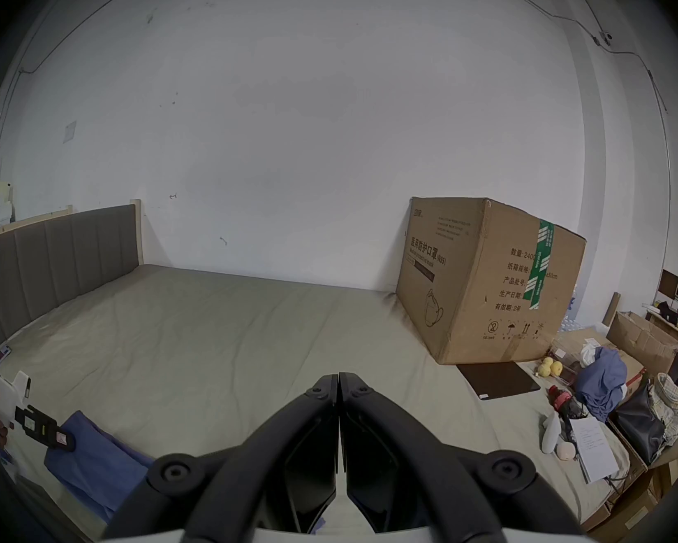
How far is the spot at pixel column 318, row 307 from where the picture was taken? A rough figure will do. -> Estimated at 0.92 metres.
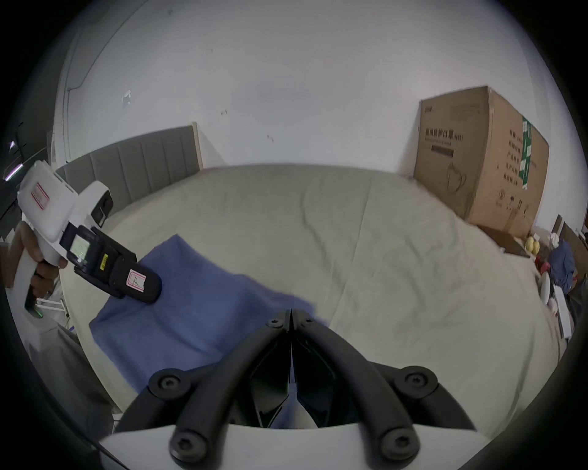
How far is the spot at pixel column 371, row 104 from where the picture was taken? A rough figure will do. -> Estimated at 0.75 metres.
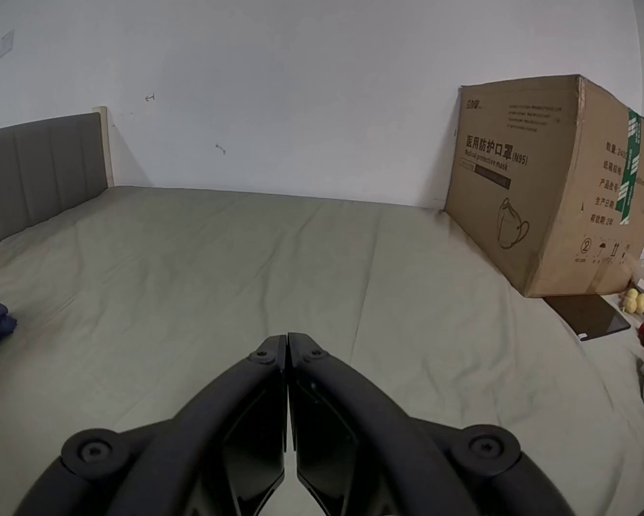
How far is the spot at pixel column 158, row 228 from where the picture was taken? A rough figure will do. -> Estimated at 0.67 metres.
